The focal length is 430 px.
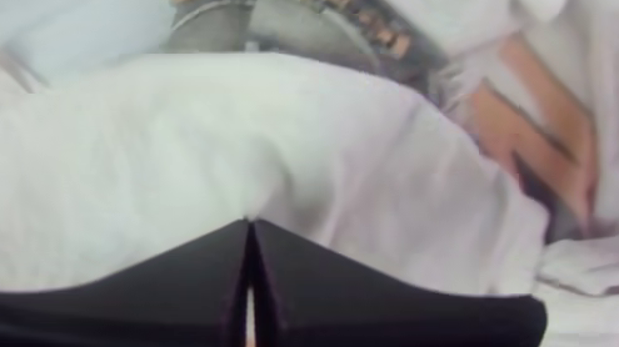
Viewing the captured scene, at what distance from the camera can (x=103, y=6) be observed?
160 millimetres

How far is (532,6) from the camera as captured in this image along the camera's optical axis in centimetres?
13.9

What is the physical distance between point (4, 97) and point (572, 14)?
0.832ft

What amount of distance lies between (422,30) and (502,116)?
2.01 inches

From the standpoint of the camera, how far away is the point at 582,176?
167 millimetres

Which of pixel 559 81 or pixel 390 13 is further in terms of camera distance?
pixel 559 81

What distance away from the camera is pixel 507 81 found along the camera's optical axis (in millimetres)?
154

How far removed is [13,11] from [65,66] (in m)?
0.04

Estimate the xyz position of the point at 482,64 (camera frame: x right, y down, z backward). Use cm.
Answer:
(6.5, -3.8, -14.8)

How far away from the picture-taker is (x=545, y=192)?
0.550 ft

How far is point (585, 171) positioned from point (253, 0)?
16.1 cm

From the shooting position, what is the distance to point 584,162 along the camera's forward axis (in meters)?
0.17

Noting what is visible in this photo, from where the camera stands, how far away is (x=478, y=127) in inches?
6.18

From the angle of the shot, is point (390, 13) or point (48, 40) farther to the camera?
point (48, 40)

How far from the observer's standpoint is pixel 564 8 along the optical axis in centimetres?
15.2

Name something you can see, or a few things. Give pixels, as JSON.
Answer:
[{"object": "bunched white t-shirt", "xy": [116, 136]}]

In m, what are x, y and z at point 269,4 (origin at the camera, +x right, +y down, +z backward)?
(-0.013, -0.057, -0.137)

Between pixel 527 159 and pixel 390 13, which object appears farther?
pixel 527 159
